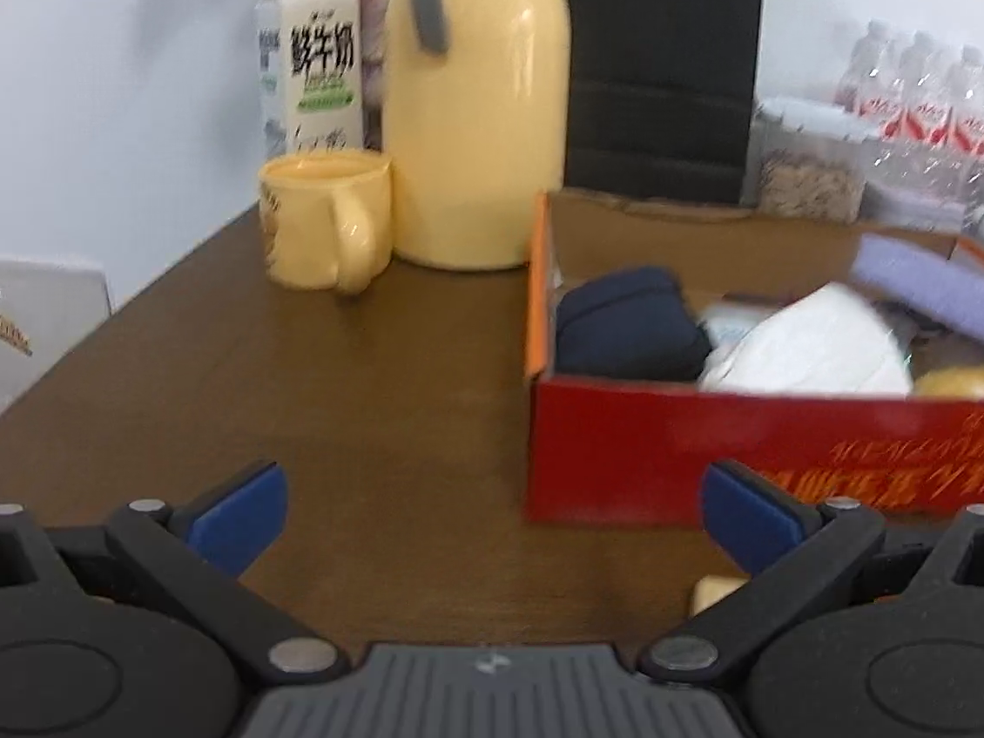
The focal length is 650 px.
- Answer up or down. In the frame, which way is the milk carton @ (x=309, y=59) from the yellow mug @ (x=322, y=220)?
= up
- When the red cardboard box @ (x=788, y=456) is moved to the purple knitted cloth @ (x=962, y=290), does it go right or left in the photo?
= right
- Measured from the camera, is the yellow thermos @ (x=479, y=72) closer or farther than the red cardboard box @ (x=788, y=456)?
= farther
- Across the image, toward the red cardboard box @ (x=788, y=456), which way does the yellow mug @ (x=322, y=220) need to go? Left or right?
= right
- Compared with the purple knitted cloth @ (x=962, y=290), is the black paper bag @ (x=662, y=37) on the right or the left in the picture?
= left
- The yellow thermos @ (x=479, y=72) doesn't move. Which way, right or left, does the purple knitted cloth @ (x=962, y=290) need to travel in the image to reach it?
= left
